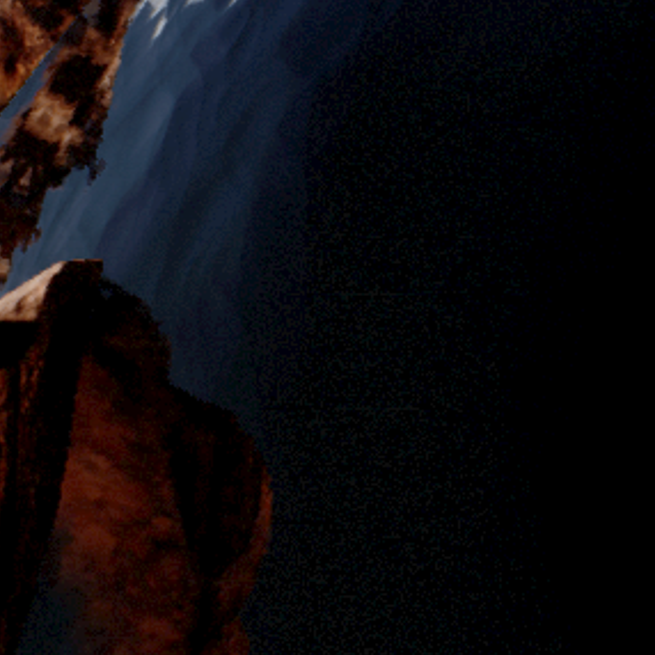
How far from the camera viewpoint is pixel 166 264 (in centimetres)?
2244

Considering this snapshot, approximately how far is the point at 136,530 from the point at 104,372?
5633 millimetres

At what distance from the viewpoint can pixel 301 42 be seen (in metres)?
21.5

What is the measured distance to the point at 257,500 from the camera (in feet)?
52.3

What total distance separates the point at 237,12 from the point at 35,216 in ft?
43.9

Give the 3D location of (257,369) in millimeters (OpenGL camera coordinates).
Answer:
(-1566, -835, -17404)

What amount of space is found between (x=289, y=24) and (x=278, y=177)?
643cm

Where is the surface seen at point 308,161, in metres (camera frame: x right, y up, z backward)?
(-0.51, 4.40, -18.83)

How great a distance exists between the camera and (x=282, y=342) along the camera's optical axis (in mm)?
17100

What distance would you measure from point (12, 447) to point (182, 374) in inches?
186

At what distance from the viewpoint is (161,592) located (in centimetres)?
1717

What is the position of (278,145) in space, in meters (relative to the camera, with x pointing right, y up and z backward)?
(-1.39, 5.18, -20.20)

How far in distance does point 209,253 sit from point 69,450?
6.90 m

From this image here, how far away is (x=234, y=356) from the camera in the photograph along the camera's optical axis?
1822 centimetres

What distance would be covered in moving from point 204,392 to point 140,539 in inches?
136

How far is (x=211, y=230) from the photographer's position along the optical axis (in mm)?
21211

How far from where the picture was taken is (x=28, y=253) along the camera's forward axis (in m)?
31.3

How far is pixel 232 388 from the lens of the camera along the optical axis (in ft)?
58.6
